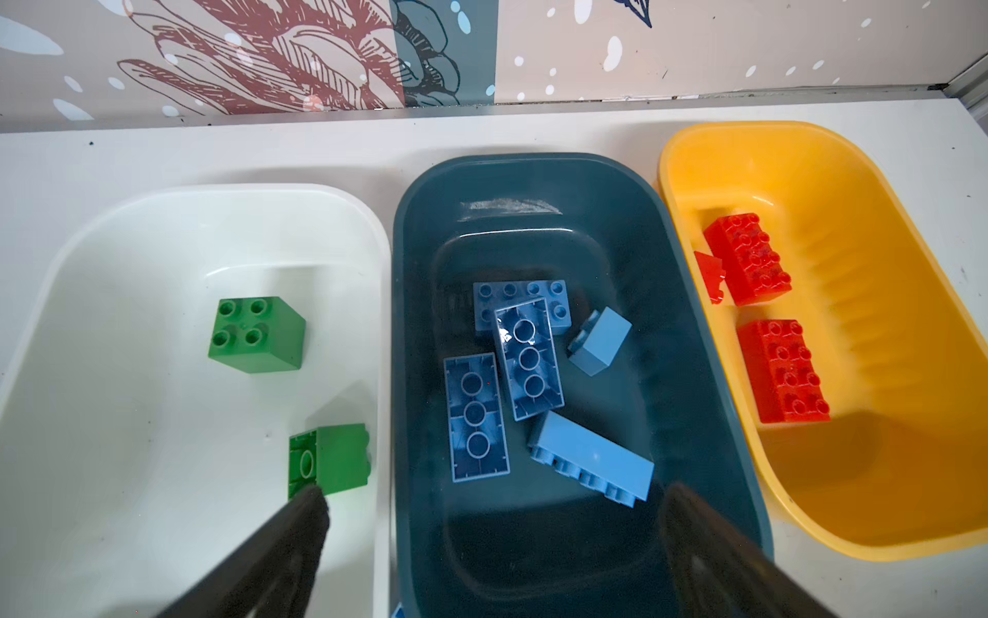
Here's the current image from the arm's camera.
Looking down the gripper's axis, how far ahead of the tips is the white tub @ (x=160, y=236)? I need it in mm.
138 mm ahead.
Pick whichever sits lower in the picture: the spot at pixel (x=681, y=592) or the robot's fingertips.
The spot at pixel (x=681, y=592) is lower in the picture.
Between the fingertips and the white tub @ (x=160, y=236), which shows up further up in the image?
In the image, the white tub @ (x=160, y=236) appears further up.
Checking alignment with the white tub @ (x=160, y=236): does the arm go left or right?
Left, judging by the image.
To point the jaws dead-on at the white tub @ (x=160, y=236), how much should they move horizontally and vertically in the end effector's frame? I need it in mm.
It's 191 mm to the left and 29 mm up.
